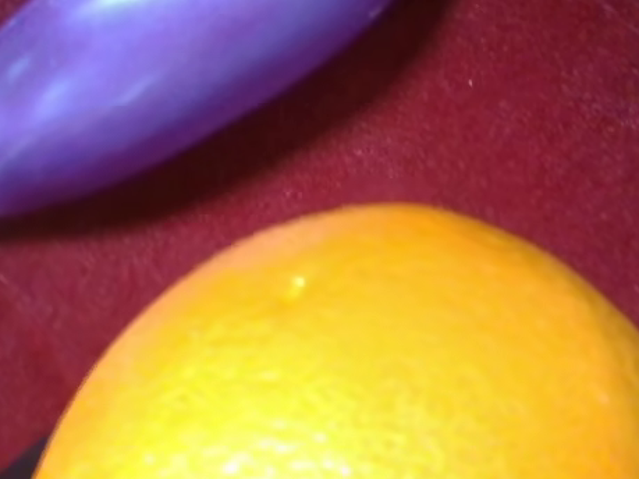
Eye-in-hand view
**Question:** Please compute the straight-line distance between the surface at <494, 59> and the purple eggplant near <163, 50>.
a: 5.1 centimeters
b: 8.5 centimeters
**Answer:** b: 8.5 centimeters

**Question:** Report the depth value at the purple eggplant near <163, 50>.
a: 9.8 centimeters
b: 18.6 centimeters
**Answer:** b: 18.6 centimeters

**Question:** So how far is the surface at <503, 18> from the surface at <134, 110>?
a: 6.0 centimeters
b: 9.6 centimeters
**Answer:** b: 9.6 centimeters

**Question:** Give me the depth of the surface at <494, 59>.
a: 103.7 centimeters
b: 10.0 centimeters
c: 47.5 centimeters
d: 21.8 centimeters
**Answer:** d: 21.8 centimeters

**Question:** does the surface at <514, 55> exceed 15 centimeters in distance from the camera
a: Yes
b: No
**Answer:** a: Yes

